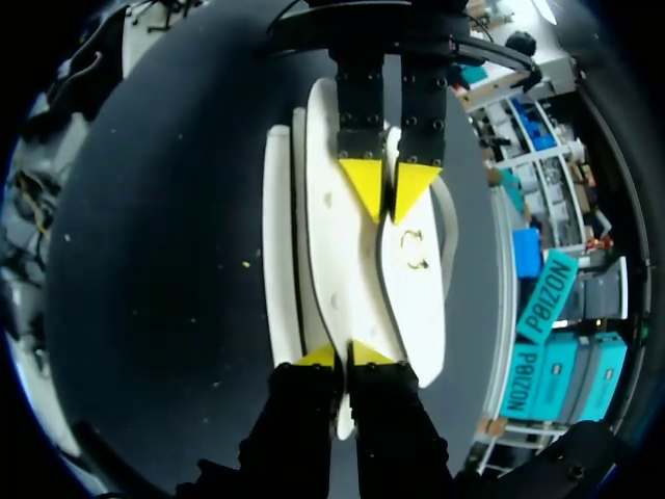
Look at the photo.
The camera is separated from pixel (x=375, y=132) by four inches.
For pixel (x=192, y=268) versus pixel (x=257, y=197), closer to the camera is pixel (x=192, y=268).
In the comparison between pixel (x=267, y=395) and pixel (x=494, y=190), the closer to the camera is pixel (x=267, y=395).
